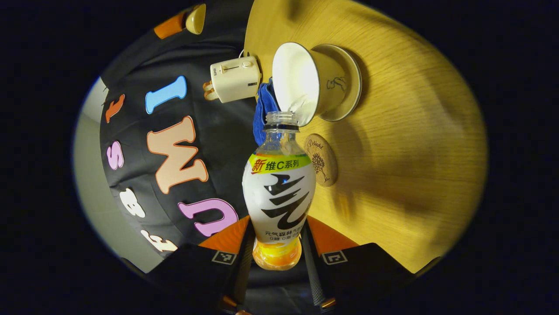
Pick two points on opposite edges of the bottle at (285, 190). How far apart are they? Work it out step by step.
Physical span ≈ 4.9 cm
Endpoints: (243, 190), (314, 190)
Span in pixels = 314 - 243 = 71 px
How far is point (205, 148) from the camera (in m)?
0.586
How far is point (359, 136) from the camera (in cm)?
11.9
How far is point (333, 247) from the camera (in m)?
0.073
